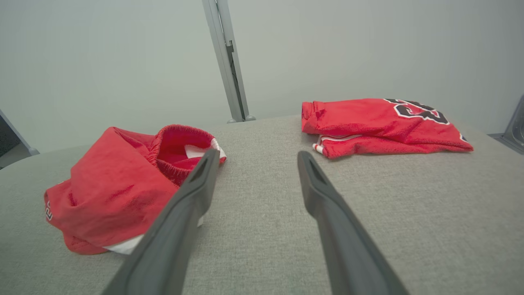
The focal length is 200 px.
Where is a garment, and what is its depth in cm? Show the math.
Position in the image: (368, 125)
Edges: (302, 130), (450, 123)
Apparent size = sqrt((450 - 302)^2 + (130 - 123)^2) = 148 px
True size: about 21.1 cm
Depth = focal length * true size / apparent size = 200 * 21.1 / 148 = 28.5 cm
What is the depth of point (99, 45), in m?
0.62
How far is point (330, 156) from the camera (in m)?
0.26
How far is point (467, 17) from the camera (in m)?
0.53
